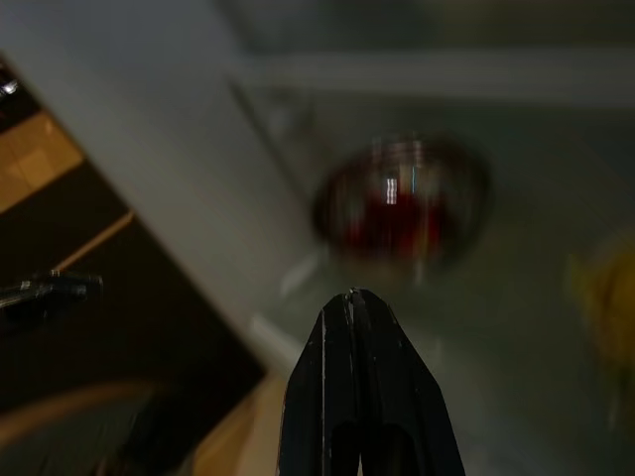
Operator: Camera-to-pixel [123, 99] range in metres?
Robot: 0.30 metres
Operator: I want to know how far pixel [448, 434] is from the camera. [metres]
Robot: 0.07 metres
Operator: Pixel [167, 241] is how far from pixel [441, 459] in metres?
Robot: 0.33 metres
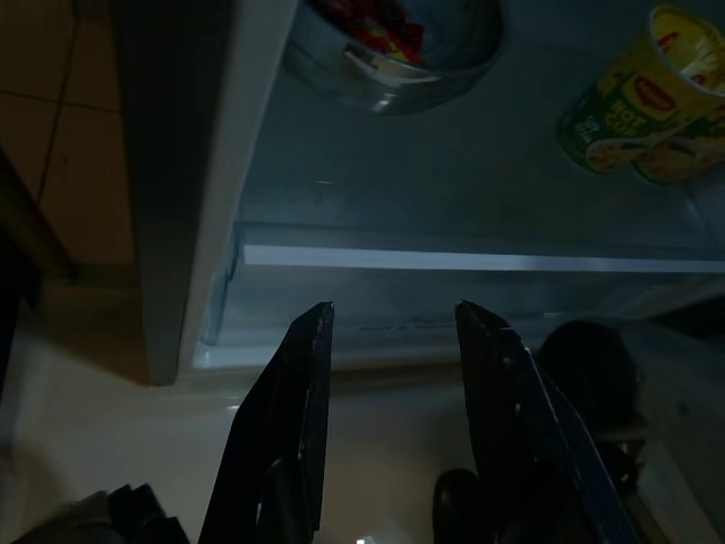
Operator: Camera-to-pixel [292, 201] range in metres?
Robot: 0.31 metres
Operator: I want to know how far pixel [223, 160] is from the camera. [metres]
Robot: 0.16 metres
Operator: Pixel [666, 144] is how far from pixel [223, 160] in metres?
Robot: 0.43 metres
